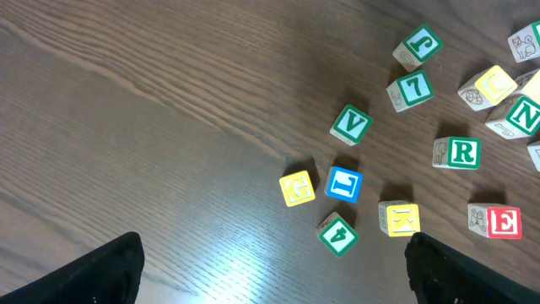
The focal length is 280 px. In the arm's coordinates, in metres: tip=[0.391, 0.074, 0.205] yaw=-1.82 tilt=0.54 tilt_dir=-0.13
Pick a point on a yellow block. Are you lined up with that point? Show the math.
Yellow block: pixel (295, 182)
Where the gripper would land: (283, 199)
Gap right in the picture: about 0.013 m
Gap up in the picture: about 0.018 m
Picture right, in the arm's axes = (cos(yaw), sin(yaw)) = (cos(-1.82), sin(-1.82)) = (-0.247, -0.969)
Picture up, in the arm's axes = (-sin(yaw), cos(yaw)) = (0.969, -0.247)
Move = gap right * picture right + gap up * picture up = 0.013 * (-0.247, -0.969) + 0.018 * (0.969, -0.247) = (0.014, -0.017) m
Goal = tip + move = (0.391, 0.074) + (0.014, -0.017) = (0.405, 0.057) m
Length of the move = sqrt(0.014^2 + (-0.017)^2) = 0.022 m
Lined up (within 0.02 m)? 0.022 >= 0.02, so no
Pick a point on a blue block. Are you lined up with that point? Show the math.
Blue block: pixel (343, 182)
Where the gripper would land: (283, 199)
Gap right in the picture: about 0.060 m
Gap up in the picture: about 0.018 m
Picture right, in the arm's axes = (cos(yaw), sin(yaw)) = (cos(-1.82), sin(-1.82)) = (-0.247, -0.969)
Picture up, in the arm's axes = (-sin(yaw), cos(yaw)) = (0.969, -0.247)
Move = gap right * picture right + gap up * picture up = 0.060 * (-0.247, -0.969) + 0.018 * (0.969, -0.247) = (0.003, -0.063) m
Goal = tip + move = (0.391, 0.074) + (0.003, -0.063) = (0.394, 0.011) m
Length of the move = sqrt(0.003^2 + (-0.063)^2) = 0.063 m
Lined up (within 0.02 m)? 0.063 >= 0.02, so no
